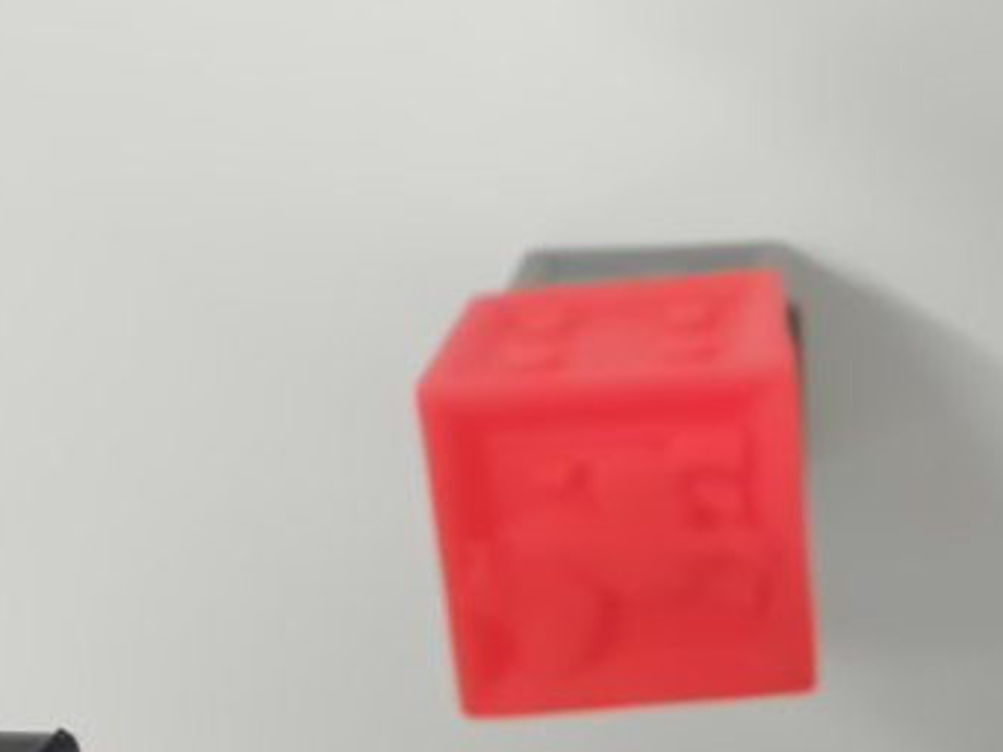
* **farther target (the worktop, the red cube):** The worktop
* **est. distance the worktop at pixel x=131, y=60 to the red cube at pixel x=620, y=499:** 0.157m
* **width of the red cube:** 0.053m
